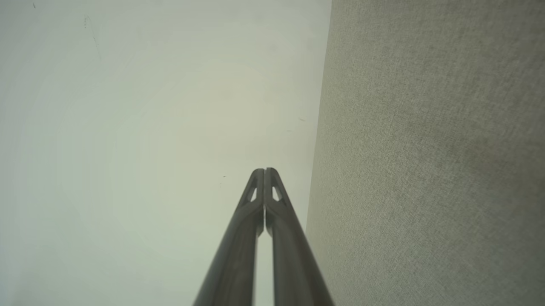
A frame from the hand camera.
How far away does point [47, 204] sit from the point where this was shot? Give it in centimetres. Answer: ~43.4 cm.
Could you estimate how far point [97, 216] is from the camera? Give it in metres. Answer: ~0.433 m.
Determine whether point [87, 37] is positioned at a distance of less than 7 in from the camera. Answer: No.
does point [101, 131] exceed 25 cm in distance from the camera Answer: Yes.
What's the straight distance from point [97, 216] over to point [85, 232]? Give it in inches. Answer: ~2.3 in.
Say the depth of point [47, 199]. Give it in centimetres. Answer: ~43.0 cm.
